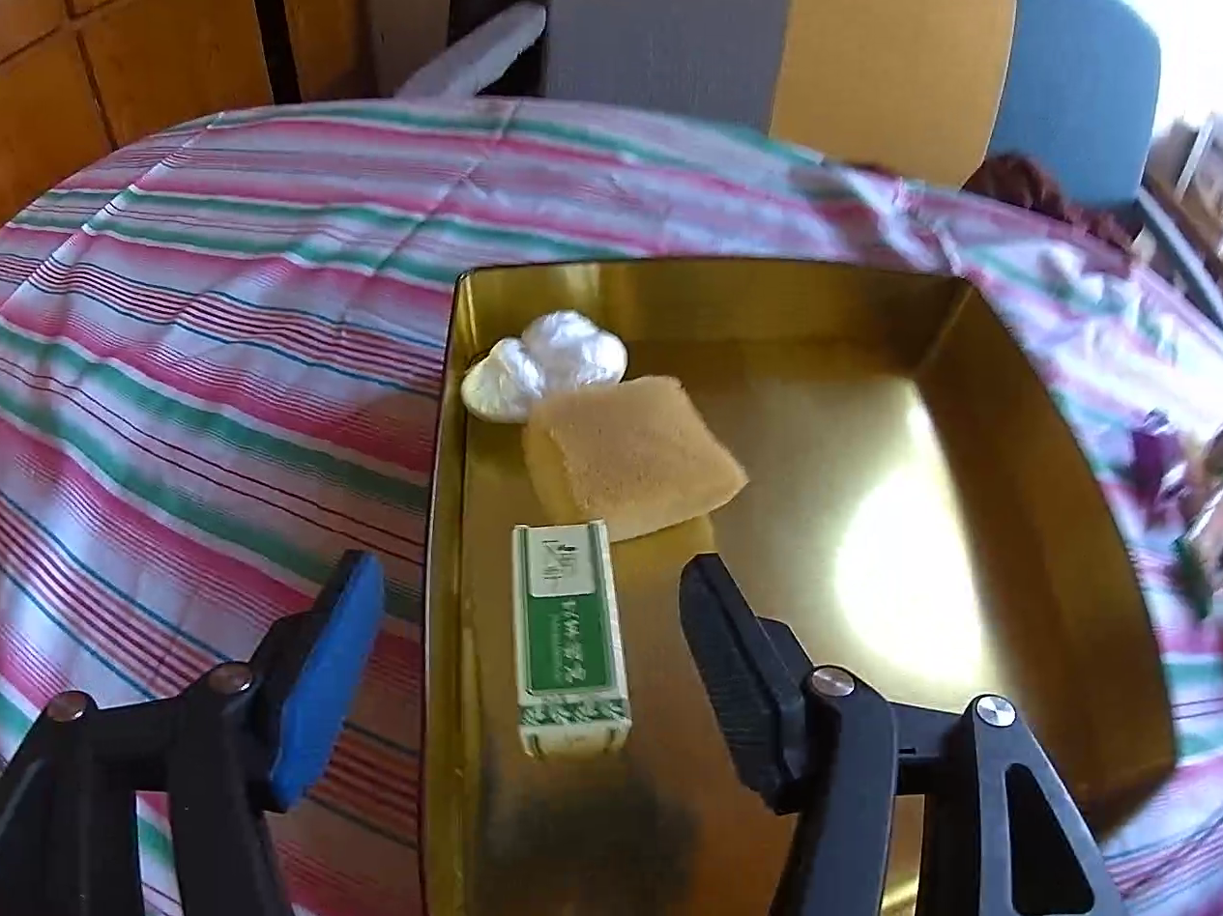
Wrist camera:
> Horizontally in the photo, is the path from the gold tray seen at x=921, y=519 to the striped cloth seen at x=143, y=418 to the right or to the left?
Left.
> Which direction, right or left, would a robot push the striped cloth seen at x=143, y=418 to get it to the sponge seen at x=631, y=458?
Right.
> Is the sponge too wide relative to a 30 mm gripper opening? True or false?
True.
